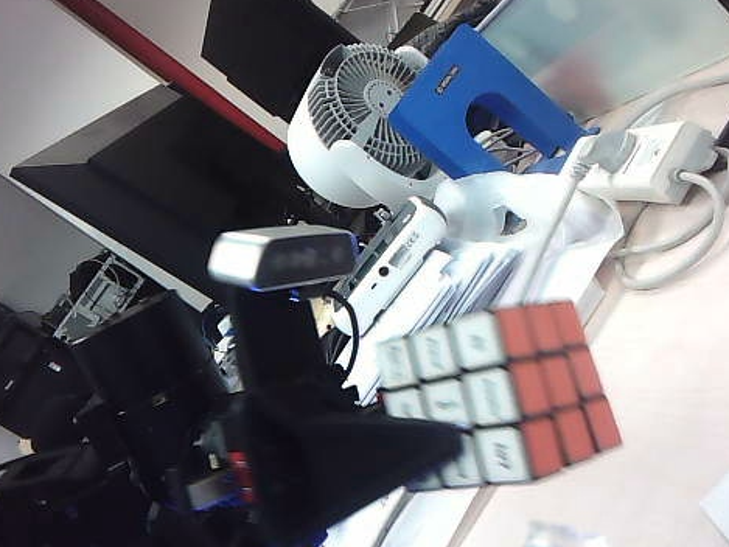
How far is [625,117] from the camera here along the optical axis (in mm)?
756

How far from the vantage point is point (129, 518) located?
1.146 feet

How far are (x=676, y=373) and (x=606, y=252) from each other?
0.141 meters

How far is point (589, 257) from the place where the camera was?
1.885 ft

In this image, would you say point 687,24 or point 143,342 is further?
point 687,24

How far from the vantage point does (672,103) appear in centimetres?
69.8

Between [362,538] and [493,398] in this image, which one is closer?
[493,398]

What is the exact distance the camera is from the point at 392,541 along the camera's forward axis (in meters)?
0.580

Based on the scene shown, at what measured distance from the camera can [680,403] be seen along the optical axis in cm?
42.7

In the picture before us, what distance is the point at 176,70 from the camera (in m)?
3.359

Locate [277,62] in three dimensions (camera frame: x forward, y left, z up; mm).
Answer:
(1576, 194, 469)

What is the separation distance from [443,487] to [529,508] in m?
0.261

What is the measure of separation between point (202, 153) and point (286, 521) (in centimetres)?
109.7

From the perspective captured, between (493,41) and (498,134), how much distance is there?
0.157 m

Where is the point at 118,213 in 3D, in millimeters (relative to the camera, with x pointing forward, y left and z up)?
(1031, 362, 88)

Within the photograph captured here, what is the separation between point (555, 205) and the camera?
678mm

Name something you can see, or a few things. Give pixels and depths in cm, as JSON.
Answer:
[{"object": "cube", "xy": [498, 389], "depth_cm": 23.5}]

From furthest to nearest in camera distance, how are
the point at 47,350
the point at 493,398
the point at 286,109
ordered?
the point at 47,350, the point at 286,109, the point at 493,398
